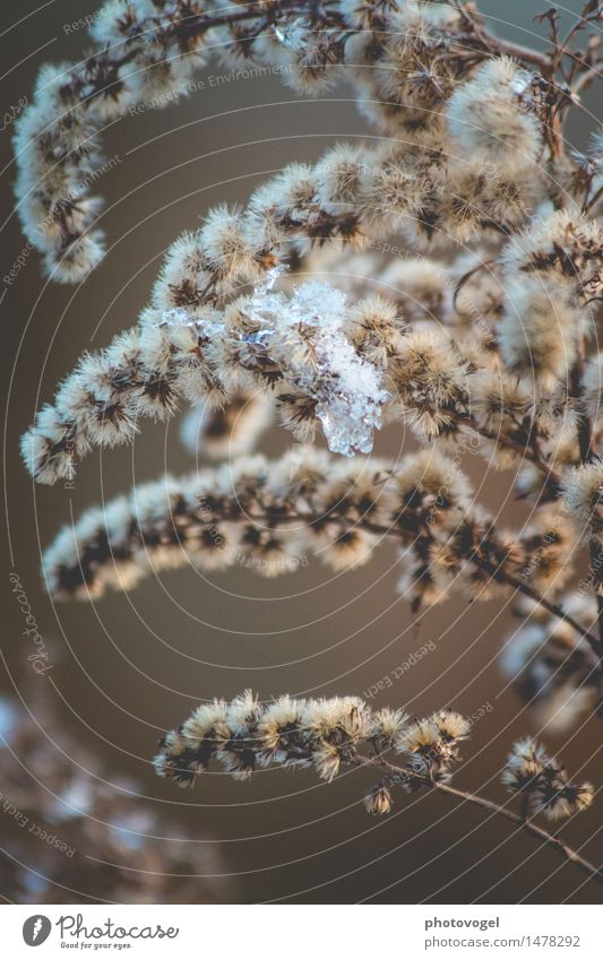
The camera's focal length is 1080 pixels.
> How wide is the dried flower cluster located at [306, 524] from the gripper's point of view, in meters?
0.015 meters.
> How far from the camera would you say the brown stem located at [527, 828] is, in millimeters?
132 millimeters.
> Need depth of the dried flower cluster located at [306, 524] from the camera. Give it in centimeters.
12.9 centimeters.
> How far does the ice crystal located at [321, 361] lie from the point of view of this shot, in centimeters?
12.6 centimeters.
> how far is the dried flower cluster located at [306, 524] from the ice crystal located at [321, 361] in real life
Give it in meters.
0.020 meters.
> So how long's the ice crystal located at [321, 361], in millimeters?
24 millimeters.
